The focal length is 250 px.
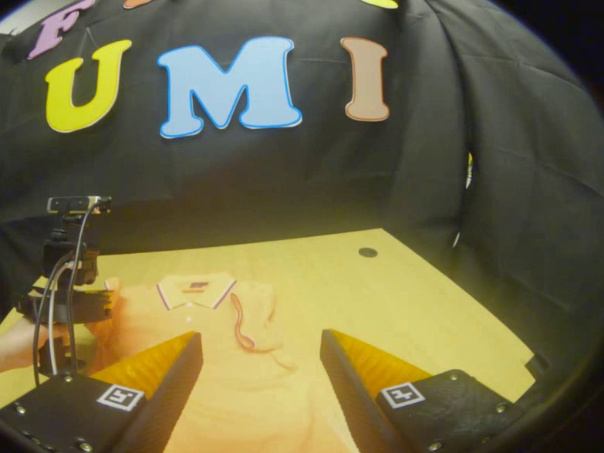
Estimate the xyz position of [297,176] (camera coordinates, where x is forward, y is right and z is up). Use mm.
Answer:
(660, -10, 155)

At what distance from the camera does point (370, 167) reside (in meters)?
0.715

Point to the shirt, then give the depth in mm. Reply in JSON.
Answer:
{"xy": [244, 412], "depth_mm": 235}

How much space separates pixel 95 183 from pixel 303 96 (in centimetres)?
61.5

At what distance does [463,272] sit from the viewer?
73.5cm

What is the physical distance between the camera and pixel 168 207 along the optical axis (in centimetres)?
58.2

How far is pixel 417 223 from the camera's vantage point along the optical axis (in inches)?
31.13

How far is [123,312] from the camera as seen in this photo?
1.168 ft

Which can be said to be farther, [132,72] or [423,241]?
[423,241]

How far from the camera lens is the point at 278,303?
476 mm

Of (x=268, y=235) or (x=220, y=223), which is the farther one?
(x=268, y=235)

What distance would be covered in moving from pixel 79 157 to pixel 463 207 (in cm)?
121.1

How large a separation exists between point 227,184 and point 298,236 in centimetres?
28.5

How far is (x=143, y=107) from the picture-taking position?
0.444 metres

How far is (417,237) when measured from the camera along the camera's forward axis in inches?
31.74

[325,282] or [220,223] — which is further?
[220,223]

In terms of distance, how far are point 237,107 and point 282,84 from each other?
0.135 m

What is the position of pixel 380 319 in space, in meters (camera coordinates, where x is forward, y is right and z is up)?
(0.438, 0.162, -0.202)
